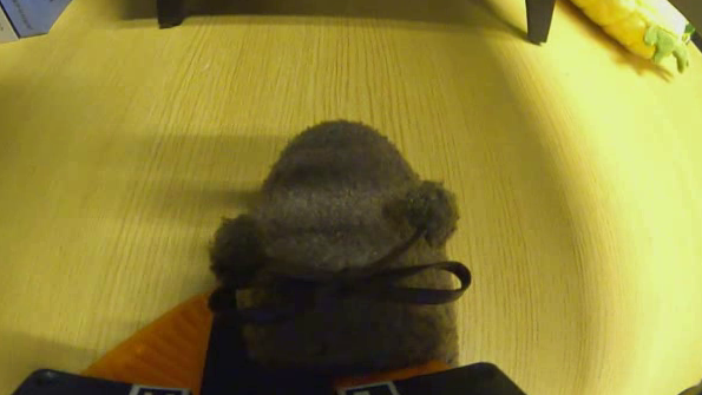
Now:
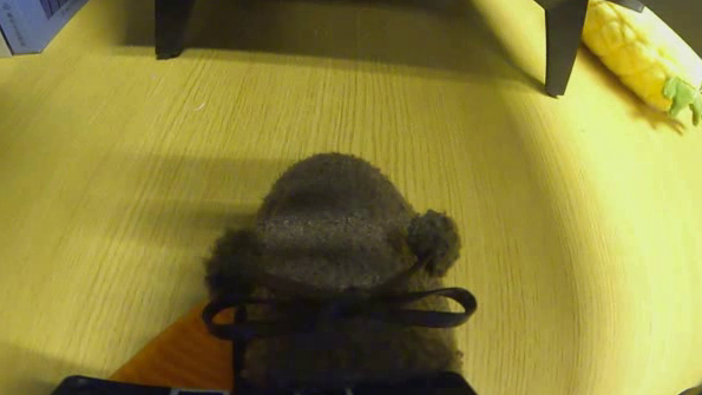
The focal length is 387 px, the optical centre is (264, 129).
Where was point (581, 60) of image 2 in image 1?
[560, 9]
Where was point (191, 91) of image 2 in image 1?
[194, 57]
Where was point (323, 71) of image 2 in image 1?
[318, 33]
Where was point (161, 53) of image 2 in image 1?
[163, 23]
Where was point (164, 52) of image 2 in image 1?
[166, 22]
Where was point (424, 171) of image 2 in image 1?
[419, 126]
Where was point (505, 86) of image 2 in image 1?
[490, 36]
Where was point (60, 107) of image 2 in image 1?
[70, 83]
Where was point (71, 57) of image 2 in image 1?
[76, 34]
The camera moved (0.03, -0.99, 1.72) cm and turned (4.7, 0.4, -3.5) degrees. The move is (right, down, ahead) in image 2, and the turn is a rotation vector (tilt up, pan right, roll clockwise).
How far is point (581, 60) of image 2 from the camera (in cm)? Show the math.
Same point in image 1: (560, 9)
Lens distortion: too large to triangulate
Estimated depth ~ 30.2 cm
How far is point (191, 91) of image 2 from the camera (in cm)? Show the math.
Same point in image 1: (194, 57)
Lens distortion: too large to triangulate
Estimated depth ~ 28.6 cm
